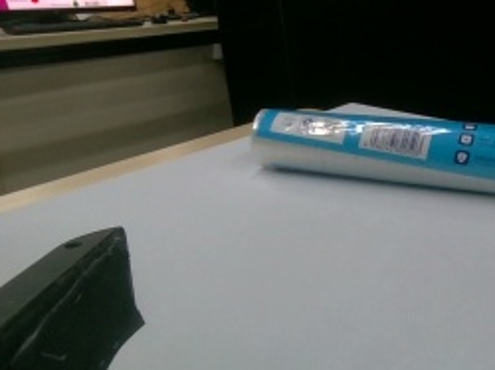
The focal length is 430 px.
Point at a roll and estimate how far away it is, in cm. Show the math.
Pixel: (426, 153)
Edge pixels: (424, 184), (430, 117)
Span in pixels = √((430 − 424)² + (184 − 117)²) = 67 px
True span ≈ 6.0 cm
Distance = focal length × true span / span in pixels = 430 × 6.0 / 67 = 38.5 cm
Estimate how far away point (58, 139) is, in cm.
138.4
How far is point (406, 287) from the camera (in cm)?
28.3
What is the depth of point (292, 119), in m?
0.412
